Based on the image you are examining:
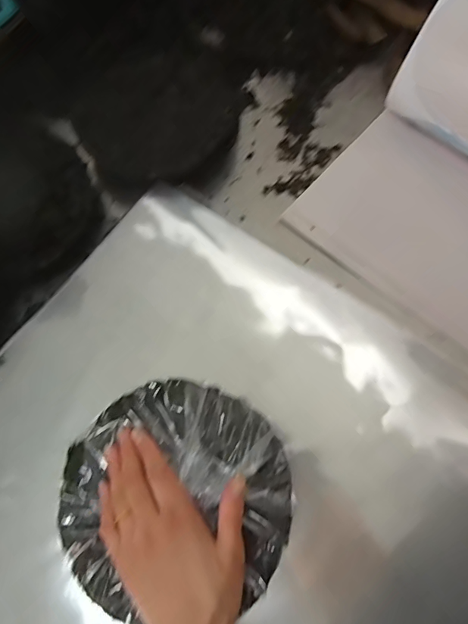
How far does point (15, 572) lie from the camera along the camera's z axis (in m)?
0.398

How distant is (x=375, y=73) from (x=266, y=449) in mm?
535

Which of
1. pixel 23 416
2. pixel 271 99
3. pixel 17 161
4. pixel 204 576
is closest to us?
pixel 204 576

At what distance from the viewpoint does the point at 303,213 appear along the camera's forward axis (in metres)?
0.523

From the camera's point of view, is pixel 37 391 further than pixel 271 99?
No

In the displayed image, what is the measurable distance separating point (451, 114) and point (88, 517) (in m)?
0.582

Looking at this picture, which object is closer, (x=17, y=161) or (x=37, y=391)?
(x=37, y=391)

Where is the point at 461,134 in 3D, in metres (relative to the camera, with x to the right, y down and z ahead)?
(0.274, -0.214, 0.511)

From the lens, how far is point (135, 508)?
336mm

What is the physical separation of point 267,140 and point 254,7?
258 mm

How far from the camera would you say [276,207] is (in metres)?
0.529

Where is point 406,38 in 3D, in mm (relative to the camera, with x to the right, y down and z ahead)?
(236, -376, 582)

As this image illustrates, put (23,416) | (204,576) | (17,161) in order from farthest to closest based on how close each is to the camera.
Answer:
(17,161)
(23,416)
(204,576)

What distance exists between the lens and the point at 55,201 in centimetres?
48.6

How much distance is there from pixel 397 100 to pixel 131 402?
0.487m

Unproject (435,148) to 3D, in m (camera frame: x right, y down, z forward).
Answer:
(0.262, -0.212, 0.550)

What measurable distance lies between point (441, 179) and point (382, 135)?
96 millimetres

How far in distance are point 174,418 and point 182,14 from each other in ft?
1.877

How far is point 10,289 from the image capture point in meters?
0.461

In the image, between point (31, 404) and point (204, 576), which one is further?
point (31, 404)

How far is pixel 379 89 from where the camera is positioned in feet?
1.934

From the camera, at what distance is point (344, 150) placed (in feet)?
1.817

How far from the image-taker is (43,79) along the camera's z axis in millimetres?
584
